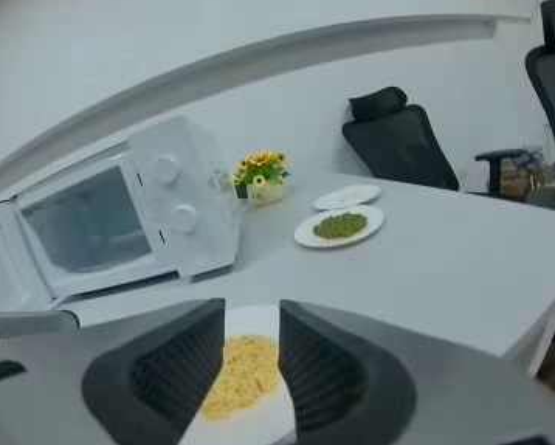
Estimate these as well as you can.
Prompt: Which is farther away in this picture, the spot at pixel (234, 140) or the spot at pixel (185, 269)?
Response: The spot at pixel (234, 140).

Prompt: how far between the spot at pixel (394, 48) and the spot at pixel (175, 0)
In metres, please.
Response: 1.43 m.

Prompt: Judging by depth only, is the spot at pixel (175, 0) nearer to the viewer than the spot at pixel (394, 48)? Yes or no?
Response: Yes.

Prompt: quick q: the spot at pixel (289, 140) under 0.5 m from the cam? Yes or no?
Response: No.

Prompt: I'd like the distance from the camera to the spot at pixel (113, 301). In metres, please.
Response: 0.39 m.

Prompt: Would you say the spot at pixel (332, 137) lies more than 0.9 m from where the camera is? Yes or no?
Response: Yes.

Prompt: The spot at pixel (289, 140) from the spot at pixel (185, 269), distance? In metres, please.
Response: 1.13 m.

